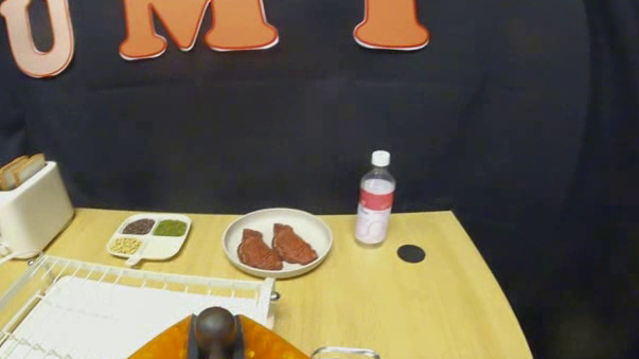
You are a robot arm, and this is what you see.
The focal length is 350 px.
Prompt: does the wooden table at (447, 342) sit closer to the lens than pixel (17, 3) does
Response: yep

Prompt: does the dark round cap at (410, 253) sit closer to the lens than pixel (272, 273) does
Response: nope

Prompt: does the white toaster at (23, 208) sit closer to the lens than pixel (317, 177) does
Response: yep

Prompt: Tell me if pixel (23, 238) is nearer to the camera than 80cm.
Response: yep

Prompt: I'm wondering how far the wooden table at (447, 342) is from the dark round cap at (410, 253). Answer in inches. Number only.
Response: 8.6

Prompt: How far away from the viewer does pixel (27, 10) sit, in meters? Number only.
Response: 0.535

